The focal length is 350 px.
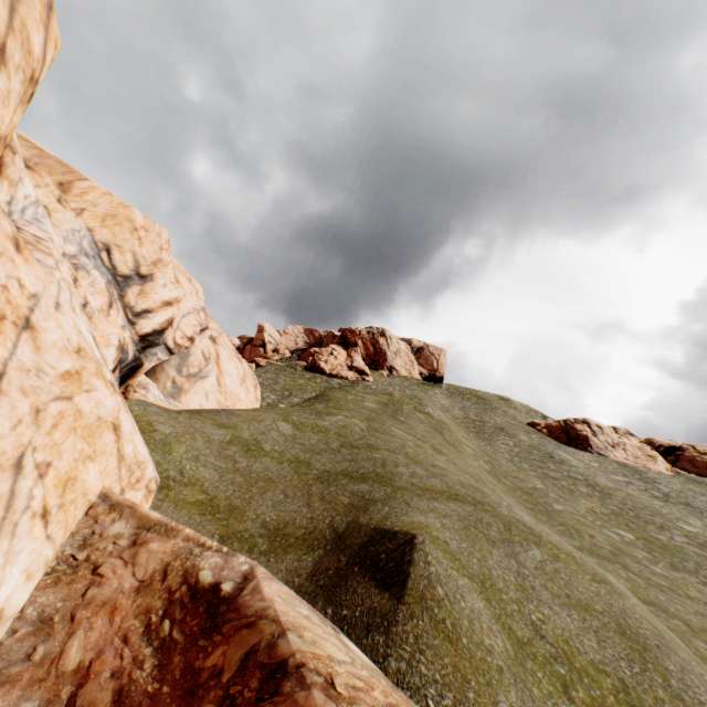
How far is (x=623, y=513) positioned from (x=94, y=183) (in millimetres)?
34261

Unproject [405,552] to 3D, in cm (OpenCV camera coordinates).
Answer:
(96, 364, 645)

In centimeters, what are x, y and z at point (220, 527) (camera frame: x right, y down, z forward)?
(-312, 407, 827)

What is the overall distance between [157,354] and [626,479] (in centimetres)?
4279

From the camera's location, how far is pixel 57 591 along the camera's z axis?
15.8ft

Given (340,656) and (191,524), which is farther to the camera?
(191,524)

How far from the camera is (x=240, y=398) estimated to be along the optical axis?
21.9 metres

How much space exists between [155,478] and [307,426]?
770cm

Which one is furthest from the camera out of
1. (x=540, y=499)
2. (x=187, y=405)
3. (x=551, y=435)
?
(x=551, y=435)

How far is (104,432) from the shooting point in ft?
22.1

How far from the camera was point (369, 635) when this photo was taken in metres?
5.22

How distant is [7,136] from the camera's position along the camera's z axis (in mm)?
4348

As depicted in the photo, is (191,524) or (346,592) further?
(191,524)

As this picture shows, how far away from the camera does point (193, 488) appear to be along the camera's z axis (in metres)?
9.56

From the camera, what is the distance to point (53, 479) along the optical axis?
17.2 feet

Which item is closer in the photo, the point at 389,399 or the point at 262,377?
the point at 389,399

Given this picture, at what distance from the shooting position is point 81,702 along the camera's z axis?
3.81m

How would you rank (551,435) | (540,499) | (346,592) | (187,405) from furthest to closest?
(551,435) → (540,499) → (187,405) → (346,592)

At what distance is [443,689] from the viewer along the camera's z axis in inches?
180

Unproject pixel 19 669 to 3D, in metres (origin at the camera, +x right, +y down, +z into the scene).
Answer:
(-3.79, 3.59, 4.01)

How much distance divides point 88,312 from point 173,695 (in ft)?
29.6

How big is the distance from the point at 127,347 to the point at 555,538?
46.5 feet

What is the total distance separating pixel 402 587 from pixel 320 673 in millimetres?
2696
